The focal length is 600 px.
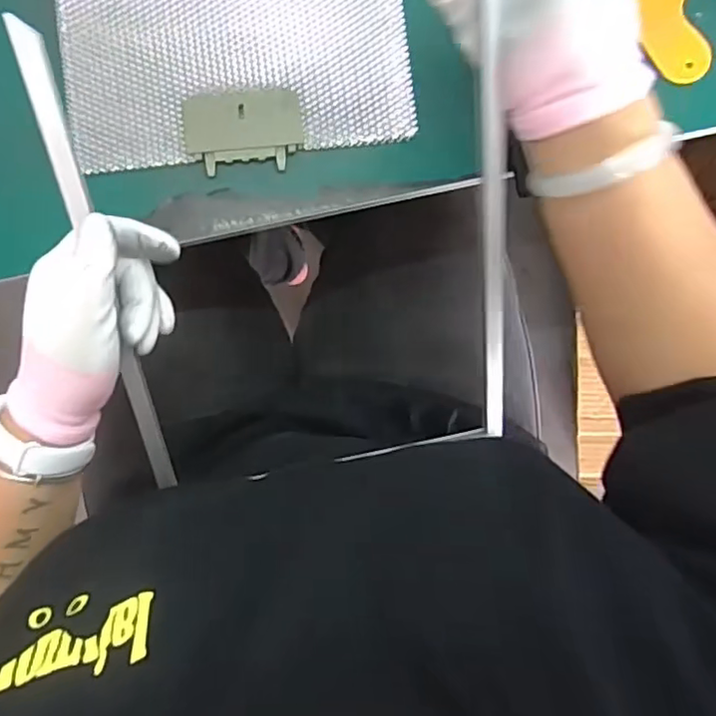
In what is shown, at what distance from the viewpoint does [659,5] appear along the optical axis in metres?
0.461

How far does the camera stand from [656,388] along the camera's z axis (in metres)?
0.370

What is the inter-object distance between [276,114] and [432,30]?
0.403 feet

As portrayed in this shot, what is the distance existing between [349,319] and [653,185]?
32.6 cm

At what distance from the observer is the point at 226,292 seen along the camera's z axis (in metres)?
0.587

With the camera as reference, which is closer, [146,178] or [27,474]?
[27,474]

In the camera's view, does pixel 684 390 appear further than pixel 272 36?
No

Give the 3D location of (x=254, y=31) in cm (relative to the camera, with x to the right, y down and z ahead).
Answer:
(-7.7, -24.4, 42.4)

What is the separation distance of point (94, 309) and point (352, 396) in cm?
27.9

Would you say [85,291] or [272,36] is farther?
[272,36]

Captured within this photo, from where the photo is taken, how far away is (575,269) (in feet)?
1.254

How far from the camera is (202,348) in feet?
1.852

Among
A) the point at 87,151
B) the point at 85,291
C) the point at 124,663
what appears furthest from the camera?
the point at 87,151

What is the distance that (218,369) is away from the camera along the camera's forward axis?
22.59 inches

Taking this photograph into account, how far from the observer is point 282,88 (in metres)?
0.425

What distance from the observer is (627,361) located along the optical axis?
1.235 ft

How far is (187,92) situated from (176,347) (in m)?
0.233

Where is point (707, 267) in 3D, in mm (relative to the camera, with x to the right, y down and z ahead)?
(187, -51, 350)

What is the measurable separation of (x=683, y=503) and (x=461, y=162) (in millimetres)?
252

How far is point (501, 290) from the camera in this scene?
0.416 m

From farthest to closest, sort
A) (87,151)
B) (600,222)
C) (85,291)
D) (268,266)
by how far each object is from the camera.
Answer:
(268,266) > (87,151) > (600,222) > (85,291)

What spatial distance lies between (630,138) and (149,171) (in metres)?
0.309

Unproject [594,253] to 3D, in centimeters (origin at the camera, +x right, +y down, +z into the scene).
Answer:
(13.7, -6.3, 37.0)
